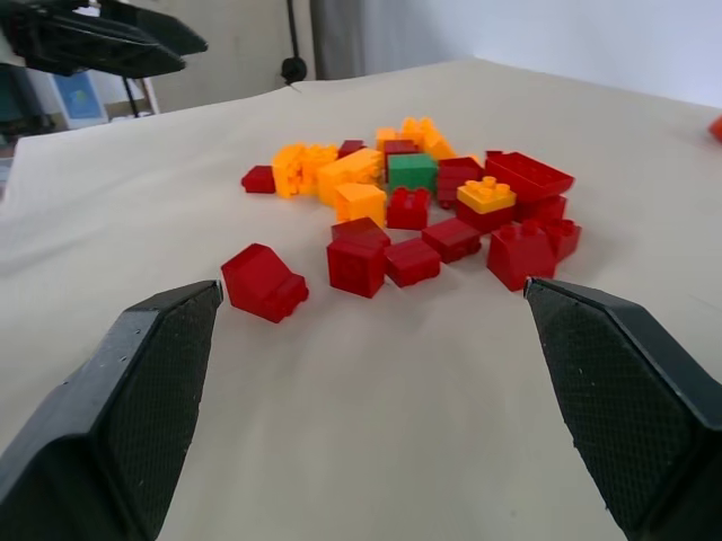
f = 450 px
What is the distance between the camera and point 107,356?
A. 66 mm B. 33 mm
A. 66 mm
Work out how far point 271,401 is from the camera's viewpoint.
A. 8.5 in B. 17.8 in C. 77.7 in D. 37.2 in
A. 8.5 in
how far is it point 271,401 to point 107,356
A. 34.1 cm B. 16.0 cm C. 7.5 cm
B. 16.0 cm
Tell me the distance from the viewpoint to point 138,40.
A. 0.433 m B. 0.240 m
B. 0.240 m
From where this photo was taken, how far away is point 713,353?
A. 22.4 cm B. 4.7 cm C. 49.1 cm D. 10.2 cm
A. 22.4 cm
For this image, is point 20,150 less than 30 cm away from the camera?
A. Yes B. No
B. No
